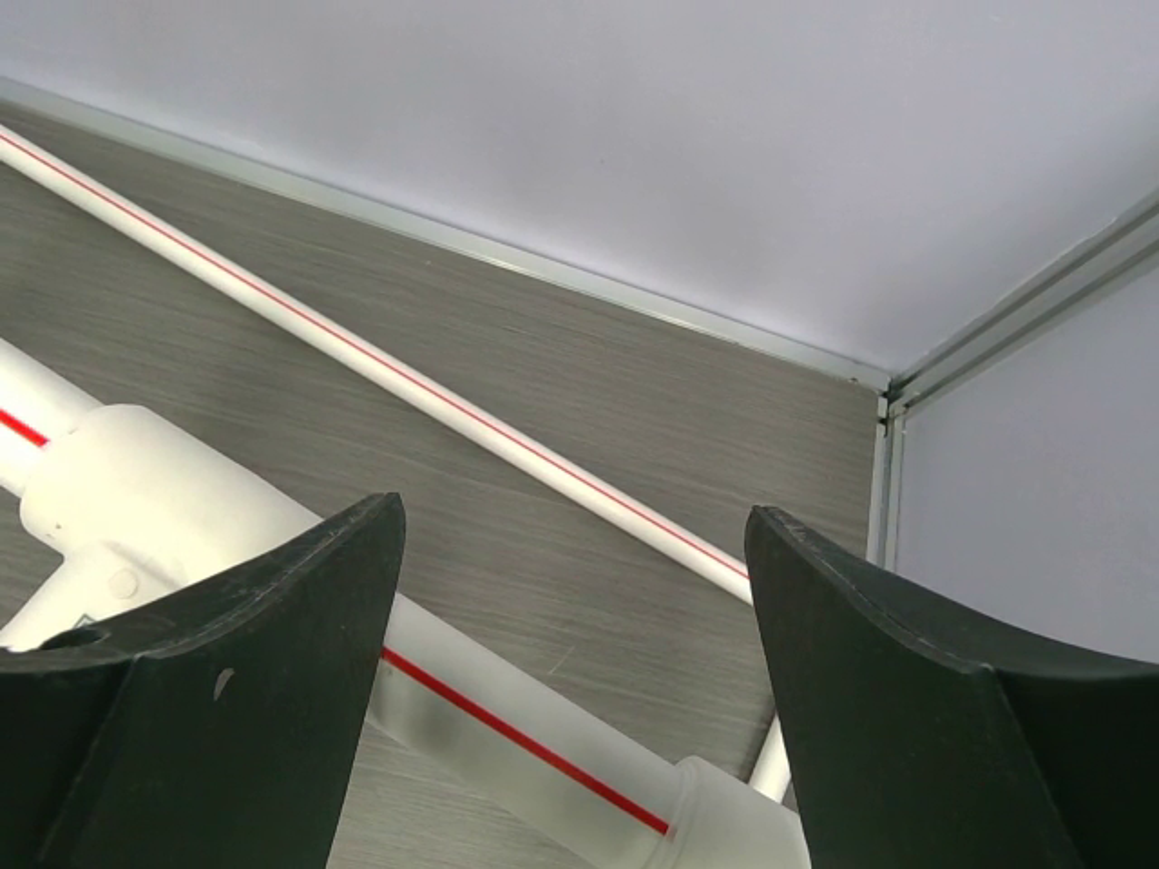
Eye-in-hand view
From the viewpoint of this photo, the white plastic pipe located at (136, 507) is 5 inches away.
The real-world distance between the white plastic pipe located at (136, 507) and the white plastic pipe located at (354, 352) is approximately 17 inches.
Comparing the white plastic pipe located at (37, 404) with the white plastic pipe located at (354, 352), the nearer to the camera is the white plastic pipe located at (37, 404).
